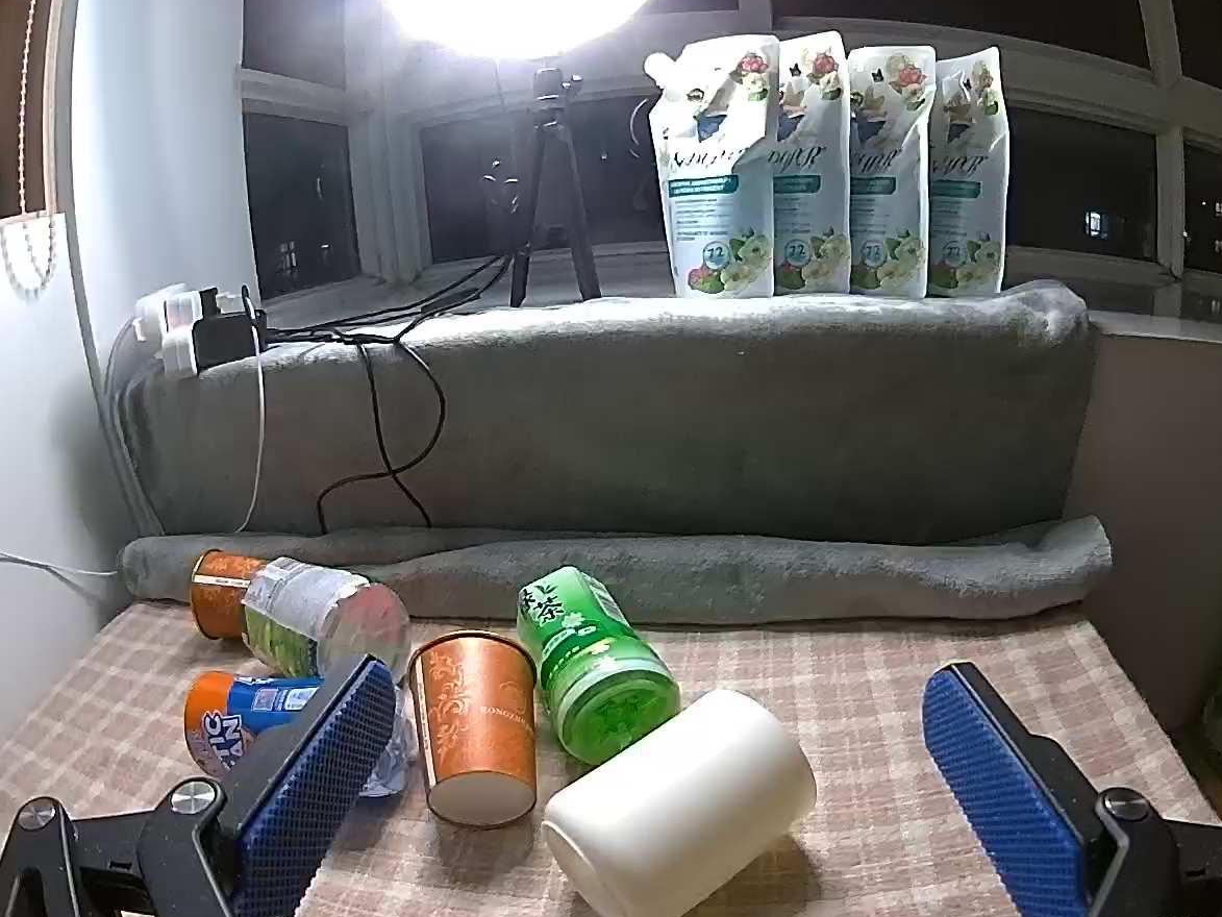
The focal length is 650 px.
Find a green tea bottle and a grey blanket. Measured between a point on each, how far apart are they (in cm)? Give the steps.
Green tea bottle: pixel (606, 690), depth ≈ 29.0 cm
Grey blanket: pixel (444, 572), depth ≈ 43.2 cm
Offset across the image ≈ 12.9 cm
Depth offset = 43.2 - 29.0 = 14.2 cm
Total distance = sqrt(offset across the image^2 + depth offset^2) = sqrt(12.9^2 + 14.2^2) = 19.2 cm
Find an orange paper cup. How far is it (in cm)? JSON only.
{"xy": [473, 680], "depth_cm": 29.1}
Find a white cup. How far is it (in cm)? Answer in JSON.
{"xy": [664, 822], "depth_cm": 20.8}
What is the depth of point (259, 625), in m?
0.34
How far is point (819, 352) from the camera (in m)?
0.39
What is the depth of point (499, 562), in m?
0.43
